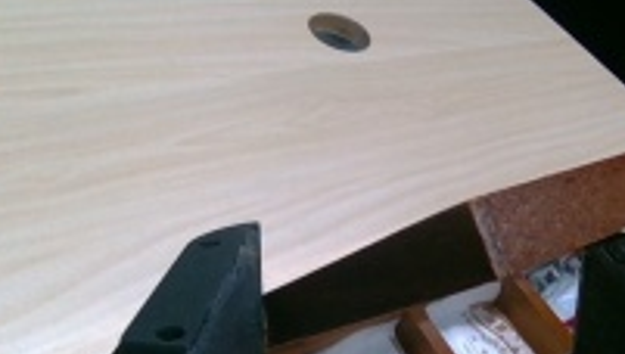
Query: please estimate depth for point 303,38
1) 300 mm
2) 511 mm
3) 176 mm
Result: 2
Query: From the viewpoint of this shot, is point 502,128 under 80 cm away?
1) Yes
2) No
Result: 1
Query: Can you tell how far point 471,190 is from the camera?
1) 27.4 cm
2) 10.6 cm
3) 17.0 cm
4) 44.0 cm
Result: 4
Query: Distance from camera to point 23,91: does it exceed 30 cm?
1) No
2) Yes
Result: 2
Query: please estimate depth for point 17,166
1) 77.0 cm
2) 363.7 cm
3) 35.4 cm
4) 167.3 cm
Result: 3
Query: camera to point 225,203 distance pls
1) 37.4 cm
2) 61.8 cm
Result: 1
